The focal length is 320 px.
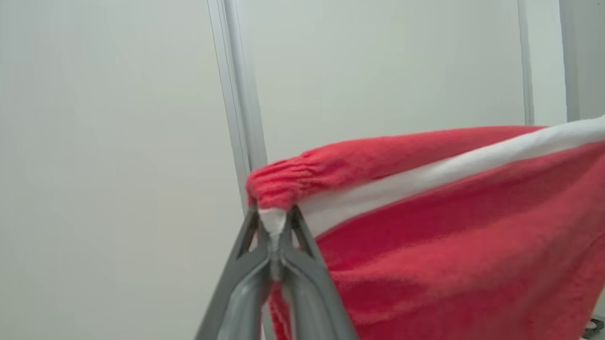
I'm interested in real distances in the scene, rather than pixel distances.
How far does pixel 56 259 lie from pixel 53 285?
0.040 meters

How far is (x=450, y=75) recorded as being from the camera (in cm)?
96.7

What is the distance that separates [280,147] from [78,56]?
15.02 inches

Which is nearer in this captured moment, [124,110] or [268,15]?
[124,110]

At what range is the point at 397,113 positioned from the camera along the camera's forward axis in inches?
33.35

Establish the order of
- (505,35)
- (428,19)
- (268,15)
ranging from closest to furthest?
(268,15)
(428,19)
(505,35)

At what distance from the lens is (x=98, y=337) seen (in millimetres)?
472

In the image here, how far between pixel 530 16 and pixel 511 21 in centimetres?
9.3

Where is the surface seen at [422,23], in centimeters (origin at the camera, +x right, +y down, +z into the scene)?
(32.6, -40.0, 89.8)

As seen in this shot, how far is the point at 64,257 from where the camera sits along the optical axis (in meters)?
0.449

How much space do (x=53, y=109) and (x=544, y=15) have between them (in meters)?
1.441

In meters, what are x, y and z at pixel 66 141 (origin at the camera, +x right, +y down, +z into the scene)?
(-0.360, -0.045, 0.455)

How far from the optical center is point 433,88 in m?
0.928

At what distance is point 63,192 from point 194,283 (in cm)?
26.5

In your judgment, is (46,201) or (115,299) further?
(115,299)

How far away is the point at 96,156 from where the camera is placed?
0.477 metres

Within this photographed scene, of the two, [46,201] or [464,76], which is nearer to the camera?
[46,201]

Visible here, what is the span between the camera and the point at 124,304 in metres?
0.495

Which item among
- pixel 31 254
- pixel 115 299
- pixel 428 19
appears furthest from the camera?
pixel 428 19

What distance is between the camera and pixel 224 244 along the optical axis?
591 millimetres

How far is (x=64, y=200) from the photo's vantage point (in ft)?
1.480

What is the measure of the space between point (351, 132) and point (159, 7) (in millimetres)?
468

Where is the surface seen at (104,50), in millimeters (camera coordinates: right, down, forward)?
(-315, -191, 484)
